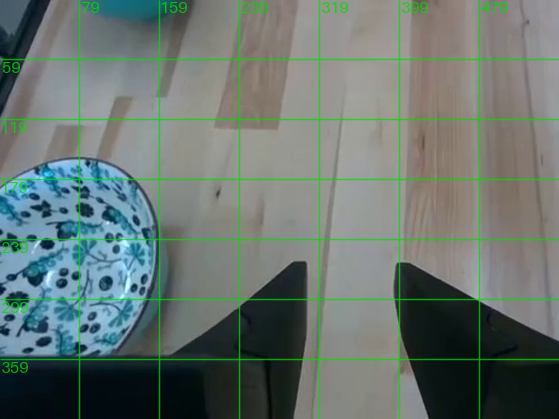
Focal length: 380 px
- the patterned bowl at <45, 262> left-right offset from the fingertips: Left: 17.5 centimetres.
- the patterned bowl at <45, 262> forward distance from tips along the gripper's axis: 10.8 centimetres.
